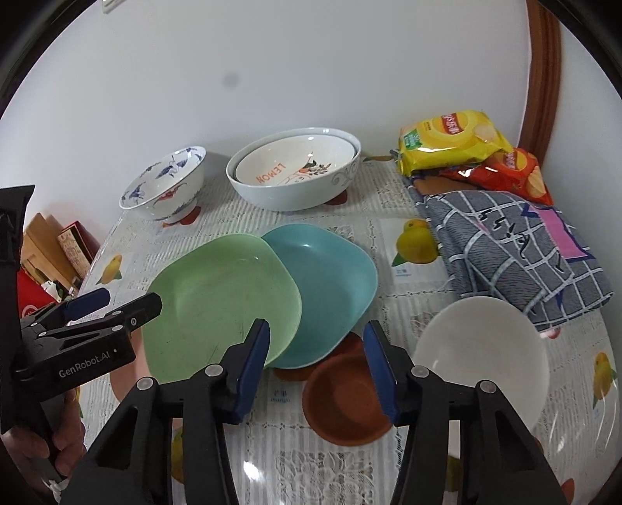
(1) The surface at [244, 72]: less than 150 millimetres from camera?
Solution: no
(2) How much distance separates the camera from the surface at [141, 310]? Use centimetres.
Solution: about 13.2 centimetres
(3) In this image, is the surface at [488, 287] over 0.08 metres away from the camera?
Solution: yes
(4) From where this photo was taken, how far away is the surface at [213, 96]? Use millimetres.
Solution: about 321 millimetres
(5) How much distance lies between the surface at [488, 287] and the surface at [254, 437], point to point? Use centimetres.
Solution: about 24.2 centimetres
